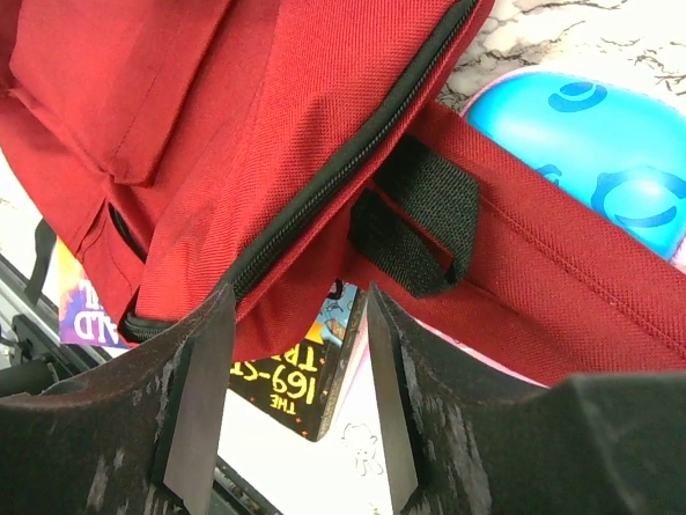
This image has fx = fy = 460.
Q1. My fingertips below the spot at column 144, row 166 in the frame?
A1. Yes.

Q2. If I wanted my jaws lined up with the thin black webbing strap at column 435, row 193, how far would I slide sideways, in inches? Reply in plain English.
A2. The left/right gap between the gripper fingers and the thin black webbing strap at column 435, row 193 measures 2.0 in right.

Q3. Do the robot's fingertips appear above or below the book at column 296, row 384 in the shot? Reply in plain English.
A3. The robot's fingertips appear above the book at column 296, row 384 in the shot.

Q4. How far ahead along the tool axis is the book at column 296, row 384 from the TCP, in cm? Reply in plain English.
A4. Along the gripper's pointing direction, the book at column 296, row 384 lies ahead of the fingertips by 2.9 cm.

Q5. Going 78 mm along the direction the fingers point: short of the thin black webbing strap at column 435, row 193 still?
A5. No

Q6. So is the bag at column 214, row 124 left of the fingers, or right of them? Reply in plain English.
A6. Measured against the claw, the bag at column 214, row 124 lies left.

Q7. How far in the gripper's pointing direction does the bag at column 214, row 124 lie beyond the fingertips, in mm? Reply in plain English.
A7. The remaining forward travel before the fingers are even with the bag at column 214, row 124 is 149 mm.

